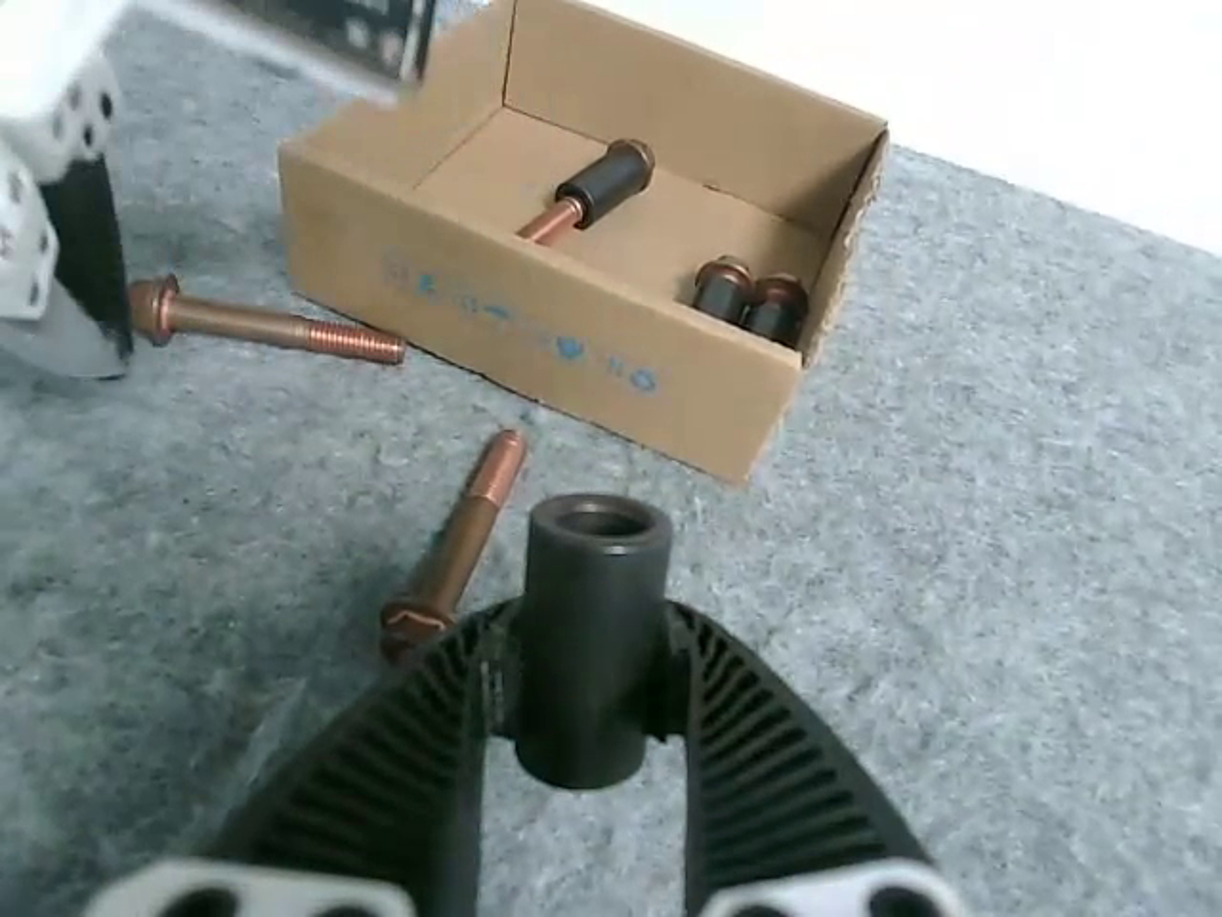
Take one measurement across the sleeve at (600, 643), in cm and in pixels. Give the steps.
True span ≈ 2.1 cm
Endpoints: (513, 633), (659, 650)
Span in the image = √((659 - 513)² + (650 - 633)²) = 147 px
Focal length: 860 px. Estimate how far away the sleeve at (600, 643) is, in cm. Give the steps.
Distance from the camera = focal length × true span / span in the image = 860 × 2.1 / 147 = 12.3 cm
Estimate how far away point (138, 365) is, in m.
0.238
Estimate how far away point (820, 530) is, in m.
0.250
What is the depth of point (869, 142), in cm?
31.9
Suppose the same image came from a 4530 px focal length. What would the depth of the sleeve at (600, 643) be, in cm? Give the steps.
Distance from the camera = focal length × true span / span in the image = 4530 × 2.1 / 147 = 64.7 cm
